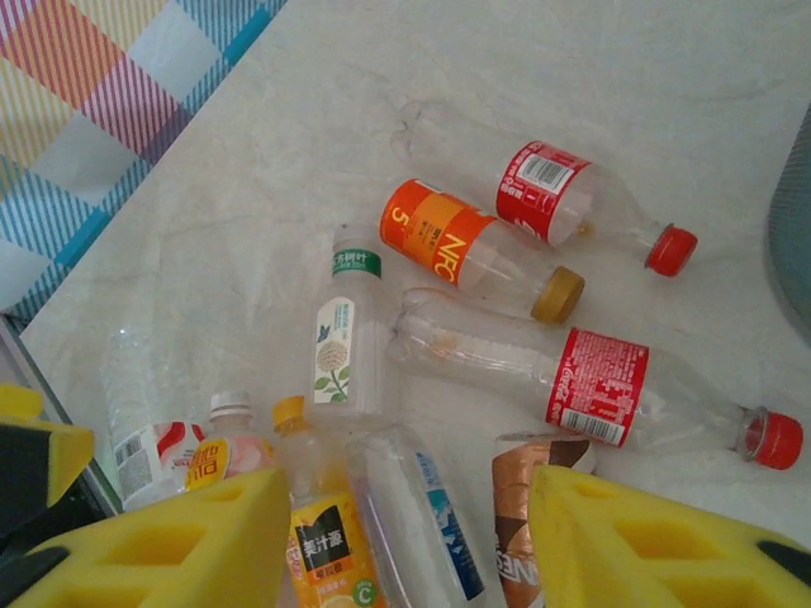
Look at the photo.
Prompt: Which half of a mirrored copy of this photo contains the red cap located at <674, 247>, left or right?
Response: left

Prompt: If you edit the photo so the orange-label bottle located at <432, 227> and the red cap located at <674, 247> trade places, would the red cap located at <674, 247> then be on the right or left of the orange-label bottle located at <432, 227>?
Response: left

